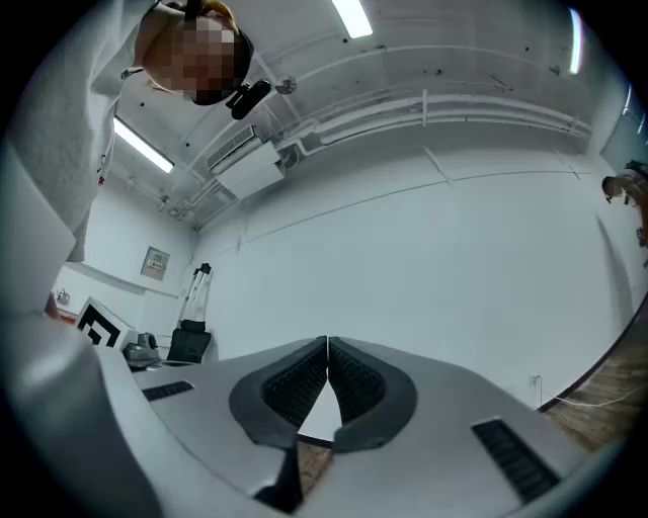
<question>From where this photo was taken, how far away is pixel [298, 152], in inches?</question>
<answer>68.8 inches</answer>
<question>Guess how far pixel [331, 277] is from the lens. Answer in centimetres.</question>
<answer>119.7 centimetres</answer>
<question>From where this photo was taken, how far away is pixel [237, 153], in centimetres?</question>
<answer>144.8 centimetres</answer>
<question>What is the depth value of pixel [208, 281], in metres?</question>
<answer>1.933 metres</answer>
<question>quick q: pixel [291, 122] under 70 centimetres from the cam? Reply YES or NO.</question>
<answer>NO</answer>
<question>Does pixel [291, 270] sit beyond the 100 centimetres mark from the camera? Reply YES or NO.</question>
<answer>YES</answer>
